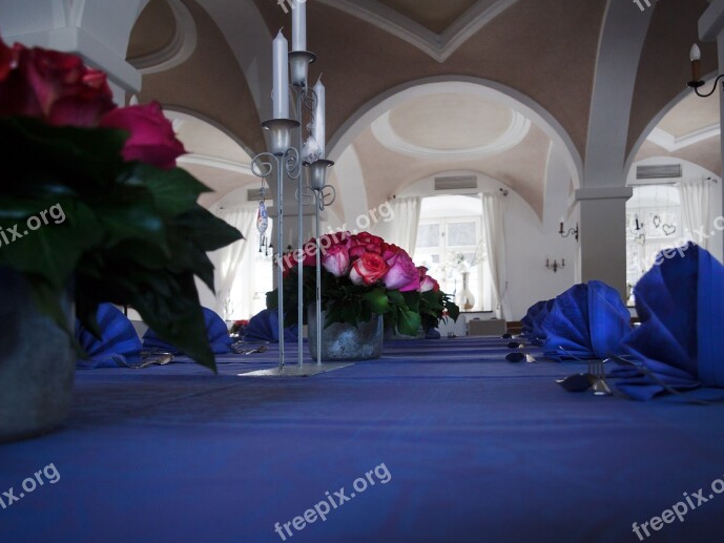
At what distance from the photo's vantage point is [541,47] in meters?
6.49

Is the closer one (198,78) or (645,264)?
(198,78)

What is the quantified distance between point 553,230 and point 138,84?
9752 millimetres

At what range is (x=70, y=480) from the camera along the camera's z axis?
0.44 meters

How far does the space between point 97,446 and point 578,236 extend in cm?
715

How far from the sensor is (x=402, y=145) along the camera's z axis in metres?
11.0

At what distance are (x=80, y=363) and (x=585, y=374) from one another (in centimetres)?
115

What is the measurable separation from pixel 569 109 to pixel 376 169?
5.06 m

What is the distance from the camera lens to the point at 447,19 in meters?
6.44

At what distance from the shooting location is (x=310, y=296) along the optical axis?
1.61m

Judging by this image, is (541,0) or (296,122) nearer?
(296,122)

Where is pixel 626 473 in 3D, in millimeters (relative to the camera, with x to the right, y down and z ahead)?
(180, 137, 433)

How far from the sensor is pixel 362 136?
10277 mm

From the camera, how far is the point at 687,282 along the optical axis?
868mm

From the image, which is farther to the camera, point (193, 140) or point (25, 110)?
point (193, 140)

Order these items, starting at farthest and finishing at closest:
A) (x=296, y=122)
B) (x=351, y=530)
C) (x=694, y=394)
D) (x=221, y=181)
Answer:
(x=221, y=181) > (x=296, y=122) > (x=694, y=394) > (x=351, y=530)

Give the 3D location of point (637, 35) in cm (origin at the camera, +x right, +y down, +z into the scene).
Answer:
(260, -223, 603)

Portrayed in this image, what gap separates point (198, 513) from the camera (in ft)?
1.27

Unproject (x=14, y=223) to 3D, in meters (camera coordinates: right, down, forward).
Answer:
(-0.25, -0.03, 0.45)

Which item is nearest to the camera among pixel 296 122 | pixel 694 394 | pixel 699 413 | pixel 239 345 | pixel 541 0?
pixel 699 413

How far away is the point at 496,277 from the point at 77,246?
39.2 ft

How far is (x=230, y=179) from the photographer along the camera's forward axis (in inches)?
494

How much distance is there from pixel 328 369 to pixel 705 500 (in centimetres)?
109
